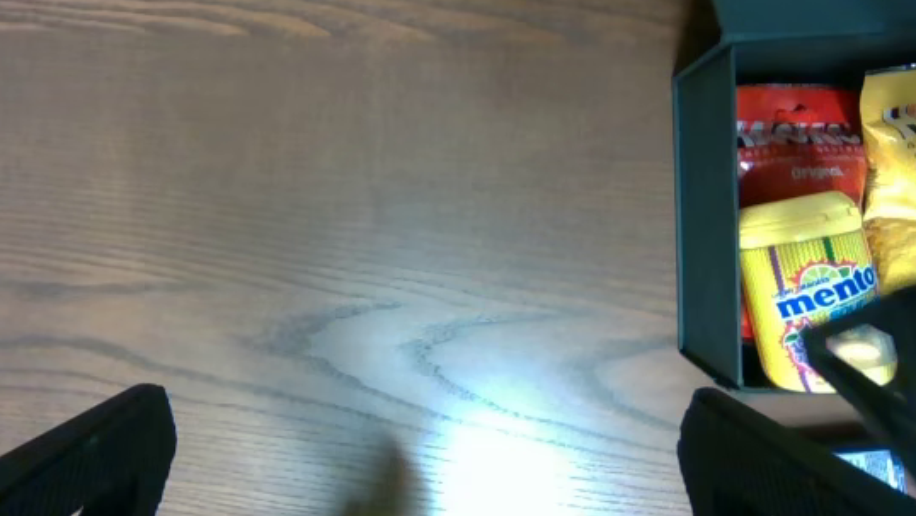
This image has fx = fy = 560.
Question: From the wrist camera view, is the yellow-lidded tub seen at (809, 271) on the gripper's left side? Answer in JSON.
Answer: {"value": false}

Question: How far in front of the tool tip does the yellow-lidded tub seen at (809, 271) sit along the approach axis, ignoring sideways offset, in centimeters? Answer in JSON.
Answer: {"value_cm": 15}

